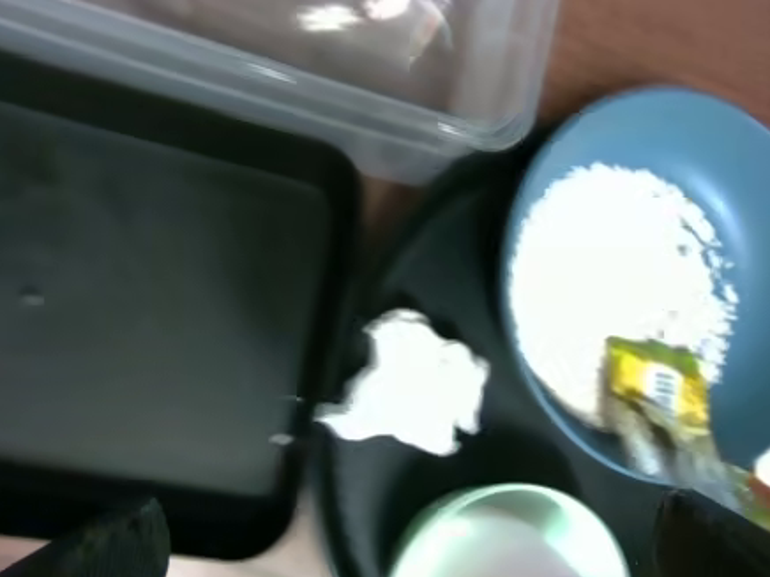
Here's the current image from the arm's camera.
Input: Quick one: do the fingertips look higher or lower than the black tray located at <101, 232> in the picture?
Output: Lower.
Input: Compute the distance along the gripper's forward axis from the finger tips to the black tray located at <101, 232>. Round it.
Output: 19 centimetres.
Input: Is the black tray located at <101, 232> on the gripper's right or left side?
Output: Left.
